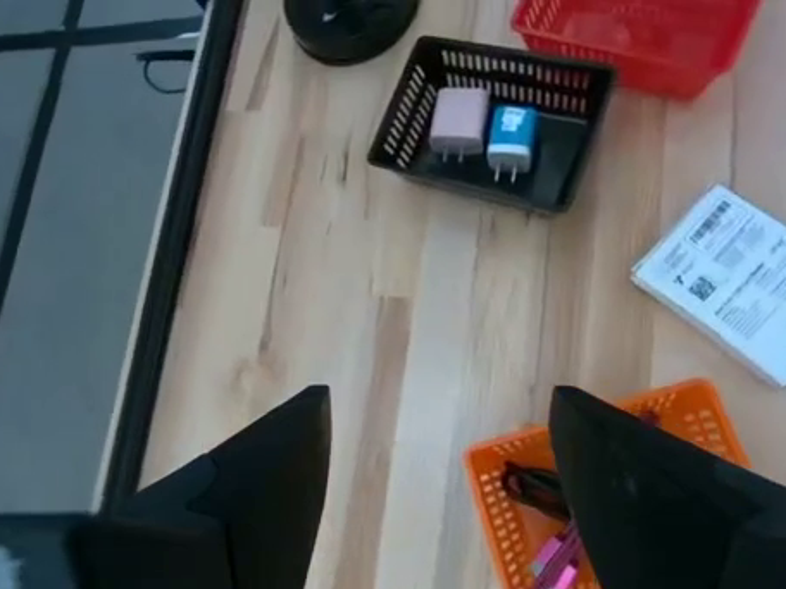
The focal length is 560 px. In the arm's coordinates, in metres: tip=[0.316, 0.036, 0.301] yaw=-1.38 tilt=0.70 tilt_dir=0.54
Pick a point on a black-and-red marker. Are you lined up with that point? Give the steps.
Black-and-red marker: at (531, 488)
Going straight down, the gripper lands at: (532, 466)
Gap right in the image ≈ -0.001 m
Gap up in the image ≈ -0.014 m
Image right, in the arm's axes = (cos(yaw), sin(yaw)) = (cos(-1.38), sin(-1.38)) = (0.190, -0.982)
Image up, in the arm's axes = (-sin(yaw), cos(yaw)) = (0.982, 0.190)
Move = gap right × image right + gap up × image up = -0.001 × (0.190, -0.982) + (-0.014) × (0.982, 0.190) = (-0.014, -0.002) m
Target = tip + move = (0.316, 0.036) + (-0.014, -0.002) = (0.302, 0.034) m
Length of the move = √((-0.014)² + (-0.002)²) = 0.014 m
Lined up (within 0.02 m)? 0.014 < 0.02, so yes
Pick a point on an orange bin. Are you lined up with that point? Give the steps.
Orange bin: at (683, 414)
Going straight down, the gripper lands at: (532, 466)
Gap right in the image ≈ 0.097 m
Gap up in the image ≈ 0.030 m
Image right, in the arm's axes = (cos(yaw), sin(yaw)) = (cos(-1.38), sin(-1.38)) = (0.190, -0.982)
Image up, in the arm's axes = (-sin(yaw), cos(yaw)) = (0.982, 0.190)
Move = gap right × image right + gap up × image up = 0.097 × (0.190, -0.982) + 0.030 × (0.982, 0.190) = (0.048, -0.090) m
Target = tip + move = (0.316, 0.036) + (0.048, -0.090) = (0.364, -0.054) m
Length of the move = √(0.048² + (-0.090)²) = 0.102 m
Lined up (within 0.02 m)? 0.102 ≥ 0.02, so no
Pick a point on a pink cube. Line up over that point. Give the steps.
Pink cube: at (454, 119)
Going straight down, the gripper lands at: (532, 466)
Gap right in the image ≈ -0.037 m
Gap up in the image ≈ 0.263 m
Image right, in the arm's axes = (cos(yaw), sin(yaw)) = (cos(-1.38), sin(-1.38)) = (0.190, -0.982)
Image up, in the arm's axes = (-sin(yaw), cos(yaw)) = (0.982, 0.190)
Move = gap right × image right + gap up × image up = -0.037 × (0.190, -0.982) + 0.263 × (0.982, 0.190) = (0.251, 0.086) m
Target = tip + move = (0.316, 0.036) + (0.251, 0.086) = (0.567, 0.122) m
Length of the move = √(0.251² + 0.086²) = 0.265 m
Lined up already (within 0.02 m)? 0.265 ≥ 0.02, so no
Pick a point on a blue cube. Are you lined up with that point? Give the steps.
Blue cube: at (509, 140)
Going straight down, the gripper lands at: (532, 466)
Gap right in the image ≈ 0.005 m, ignoring height (the point only appears left of the landing spot because of the viewpoint)
Gap up in the image ≈ 0.234 m
Image right, in the arm's axes = (cos(yaw), sin(yaw)) = (cos(-1.38), sin(-1.38)) = (0.190, -0.982)
Image up, in the arm's axes = (-sin(yaw), cos(yaw)) = (0.982, 0.190)
Move = gap right × image right + gap up × image up = 0.005 × (0.190, -0.982) + 0.234 × (0.982, 0.190) = (0.231, 0.040) m
Target = tip + move = (0.316, 0.036) + (0.231, 0.040) = (0.547, 0.076) m
Length of the move = √(0.231² + 0.040²) = 0.234 m
Lined up (within 0.02 m)? 0.234 ≥ 0.02, so no
